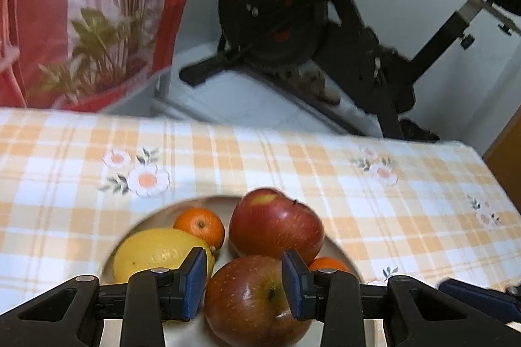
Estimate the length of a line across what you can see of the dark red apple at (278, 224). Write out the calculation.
Actual span ≈ 6.6 cm
Edge pixels: (231, 218), (323, 230)
Apparent span = √((323 − 231)² + (230 − 218)²) = 93 px
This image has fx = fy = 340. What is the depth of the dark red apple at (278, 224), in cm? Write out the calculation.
Depth = focal length × actual span ÷ apparent span = 340 × 6.6 ÷ 93 = 24.1 cm
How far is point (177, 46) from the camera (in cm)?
136.6
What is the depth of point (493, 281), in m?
0.30
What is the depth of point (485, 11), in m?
0.90
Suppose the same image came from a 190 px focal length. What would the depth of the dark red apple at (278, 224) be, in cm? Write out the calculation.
Depth = focal length × actual span ÷ apparent span = 190 × 6.6 ÷ 93 = 13.5 cm
